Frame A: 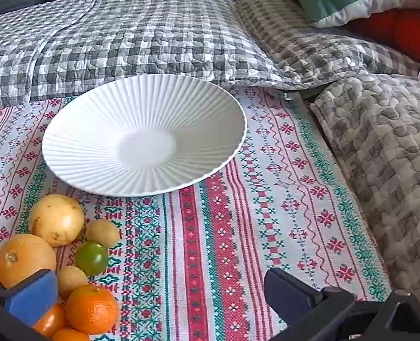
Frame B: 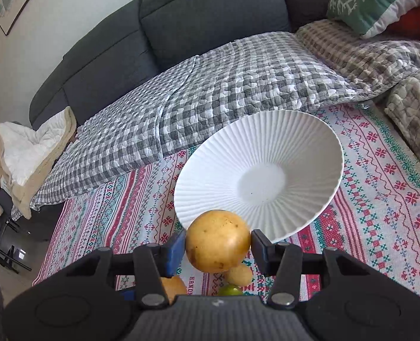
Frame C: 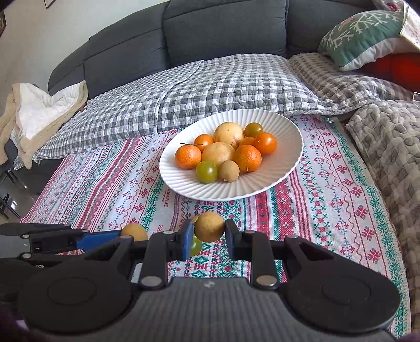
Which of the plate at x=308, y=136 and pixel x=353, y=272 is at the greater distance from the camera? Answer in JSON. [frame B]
{"estimate": "plate at x=308, y=136"}
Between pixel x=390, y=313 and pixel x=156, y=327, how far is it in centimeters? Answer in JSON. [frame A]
{"estimate_cm": 17.8}
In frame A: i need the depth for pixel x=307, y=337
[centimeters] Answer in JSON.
{"estimate_cm": 6.4}
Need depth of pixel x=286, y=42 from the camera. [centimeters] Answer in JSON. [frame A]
{"estimate_cm": 49.5}
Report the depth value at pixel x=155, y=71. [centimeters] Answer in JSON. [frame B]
{"estimate_cm": 86.2}
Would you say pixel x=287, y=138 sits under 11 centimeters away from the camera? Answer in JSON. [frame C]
{"estimate": false}
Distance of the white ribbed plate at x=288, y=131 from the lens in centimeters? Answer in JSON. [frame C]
{"estimate_cm": 26.8}
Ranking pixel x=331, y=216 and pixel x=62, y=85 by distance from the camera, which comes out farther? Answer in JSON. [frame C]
{"estimate": "pixel x=62, y=85"}
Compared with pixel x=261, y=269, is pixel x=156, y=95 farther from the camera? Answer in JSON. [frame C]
{"estimate": true}
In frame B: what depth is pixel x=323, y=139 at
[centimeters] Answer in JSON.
{"estimate_cm": 23.1}
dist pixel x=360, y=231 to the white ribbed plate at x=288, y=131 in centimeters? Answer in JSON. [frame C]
{"estimate_cm": 17.4}
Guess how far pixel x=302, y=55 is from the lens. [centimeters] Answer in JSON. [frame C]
{"estimate_cm": 59.4}
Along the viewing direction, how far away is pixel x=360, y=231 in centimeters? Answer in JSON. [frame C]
{"estimate_cm": 16.3}
